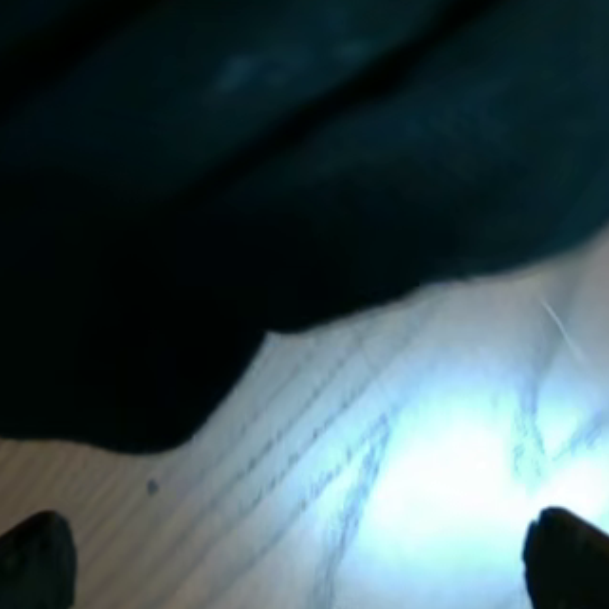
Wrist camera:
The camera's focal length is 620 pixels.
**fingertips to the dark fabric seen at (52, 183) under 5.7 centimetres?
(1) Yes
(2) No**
2

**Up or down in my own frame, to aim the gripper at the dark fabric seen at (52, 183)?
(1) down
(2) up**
2

